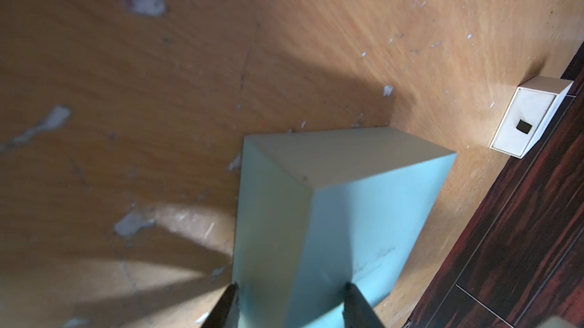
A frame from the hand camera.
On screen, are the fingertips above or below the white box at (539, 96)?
Below.
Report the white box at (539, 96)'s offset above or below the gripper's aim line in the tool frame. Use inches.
Up 1.2 inches.
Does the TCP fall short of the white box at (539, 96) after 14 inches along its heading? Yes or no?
No.
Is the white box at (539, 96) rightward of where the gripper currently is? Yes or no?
Yes.
